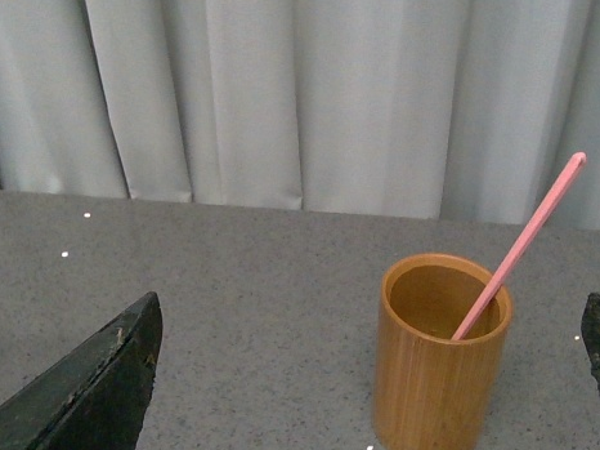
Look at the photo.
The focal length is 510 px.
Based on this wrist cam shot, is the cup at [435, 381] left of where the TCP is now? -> no
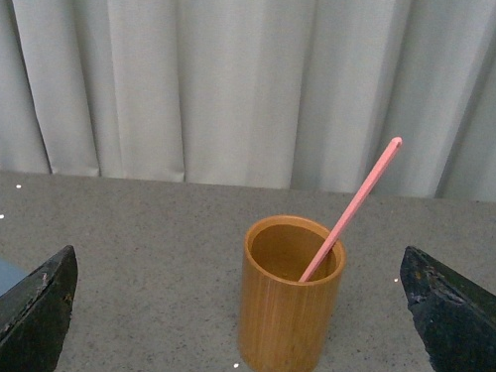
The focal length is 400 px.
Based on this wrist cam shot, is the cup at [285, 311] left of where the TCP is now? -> no
